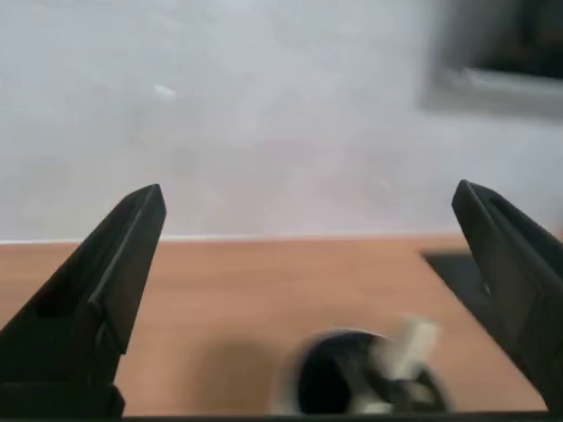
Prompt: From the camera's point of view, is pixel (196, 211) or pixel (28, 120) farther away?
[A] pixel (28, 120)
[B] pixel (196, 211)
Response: [B] pixel (196, 211)

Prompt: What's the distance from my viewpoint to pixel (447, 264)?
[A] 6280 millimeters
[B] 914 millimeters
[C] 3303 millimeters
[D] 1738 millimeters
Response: [B] 914 millimeters

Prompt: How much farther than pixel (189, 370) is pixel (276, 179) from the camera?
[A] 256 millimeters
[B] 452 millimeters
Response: [A] 256 millimeters

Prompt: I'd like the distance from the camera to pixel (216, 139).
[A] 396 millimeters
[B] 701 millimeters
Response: [B] 701 millimeters

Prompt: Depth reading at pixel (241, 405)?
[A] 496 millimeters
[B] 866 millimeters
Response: [A] 496 millimeters

